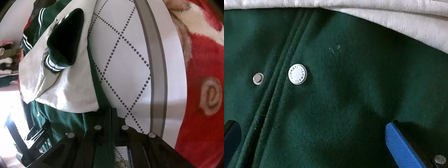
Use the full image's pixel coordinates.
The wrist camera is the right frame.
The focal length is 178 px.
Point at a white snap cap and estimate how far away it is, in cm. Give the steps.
Position in the image: (297, 75)
Edges: (287, 74), (307, 74)
Span in pixels = 307 − 287 = 20 px
Real span ≈ 1.3 cm
Depth = focal length × real span ÷ span in pixels = 178 × 1.3 ÷ 20 = 11.6 cm
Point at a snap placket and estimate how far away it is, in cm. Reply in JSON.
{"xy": [282, 76], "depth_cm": 12.2}
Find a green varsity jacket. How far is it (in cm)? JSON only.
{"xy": [339, 148], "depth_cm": 10.0}
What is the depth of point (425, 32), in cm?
9.5
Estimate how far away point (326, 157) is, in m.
0.100
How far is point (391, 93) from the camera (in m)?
0.103
